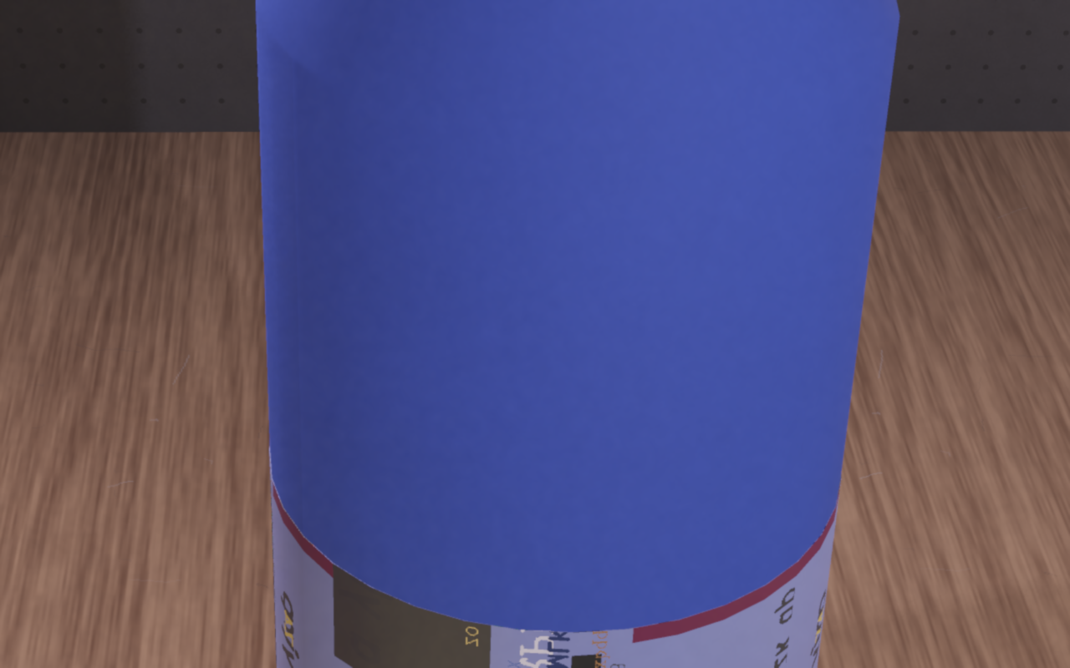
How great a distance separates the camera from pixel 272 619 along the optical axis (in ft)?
1.886

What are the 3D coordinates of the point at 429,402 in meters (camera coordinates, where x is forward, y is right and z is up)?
(0.319, -0.014, -0.009)

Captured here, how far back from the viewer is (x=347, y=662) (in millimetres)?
353

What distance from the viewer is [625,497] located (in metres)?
0.323

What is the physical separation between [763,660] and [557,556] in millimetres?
44

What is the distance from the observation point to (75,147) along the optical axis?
76.8cm

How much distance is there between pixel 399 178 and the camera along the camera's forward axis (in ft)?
0.993

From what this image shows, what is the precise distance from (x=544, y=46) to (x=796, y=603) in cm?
10.5

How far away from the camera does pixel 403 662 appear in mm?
345

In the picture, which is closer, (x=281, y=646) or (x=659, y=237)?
(x=659, y=237)

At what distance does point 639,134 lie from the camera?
293mm

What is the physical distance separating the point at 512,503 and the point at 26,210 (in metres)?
0.442

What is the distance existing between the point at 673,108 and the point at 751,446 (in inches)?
2.20

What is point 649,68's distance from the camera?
0.293m

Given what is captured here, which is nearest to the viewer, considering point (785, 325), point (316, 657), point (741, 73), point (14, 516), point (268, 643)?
point (741, 73)

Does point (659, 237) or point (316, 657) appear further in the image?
point (316, 657)

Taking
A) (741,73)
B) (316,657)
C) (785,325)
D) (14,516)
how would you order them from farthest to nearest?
(14,516), (316,657), (785,325), (741,73)

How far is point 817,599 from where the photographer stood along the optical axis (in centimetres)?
36.6

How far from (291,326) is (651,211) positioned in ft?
0.201

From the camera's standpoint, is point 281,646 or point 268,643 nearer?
point 281,646

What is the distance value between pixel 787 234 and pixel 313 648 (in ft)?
0.334

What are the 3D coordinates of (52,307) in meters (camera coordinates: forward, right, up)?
(0.688, -0.138, 0.008)

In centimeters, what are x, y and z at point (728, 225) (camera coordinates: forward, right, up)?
(30.4, 2.5, 1.4)
